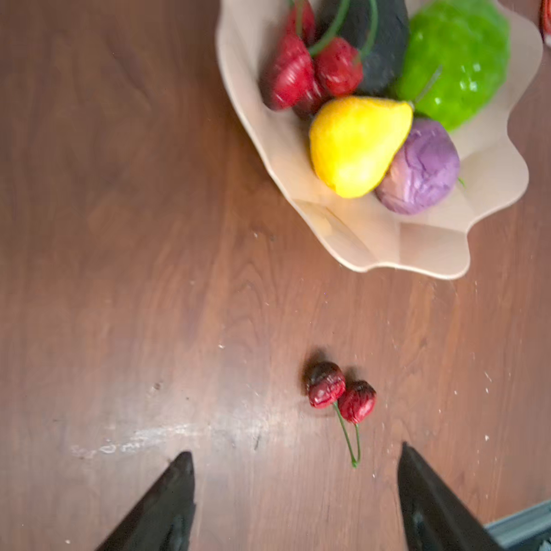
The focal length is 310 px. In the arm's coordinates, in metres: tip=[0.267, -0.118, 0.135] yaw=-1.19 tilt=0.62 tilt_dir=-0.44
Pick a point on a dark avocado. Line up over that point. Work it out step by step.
Dark avocado: pixel (384, 62)
Going straight down, the gripper lands at: (206, 356)
Error right in the image ≈ 0.094 m
Error up in the image ≈ 0.169 m
Image right, in the arm's axes = (cos(yaw), sin(yaw)) = (cos(-1.19), sin(-1.19)) = (0.372, -0.928)
Image up, in the arm's axes = (-sin(yaw), cos(yaw)) = (0.928, 0.372)
Move = error right × image right + error up × image up = 0.094 × (0.372, -0.928) + 0.169 × (0.928, 0.372) = (0.192, -0.024) m
New position = tip + move = (0.267, -0.118) + (0.192, -0.024) = (0.459, -0.142) m
Distance to move = √(0.192² + (-0.024)²) = 0.193 m
Already lined up (within 0.02 m)? 0.193 ≥ 0.02, so no
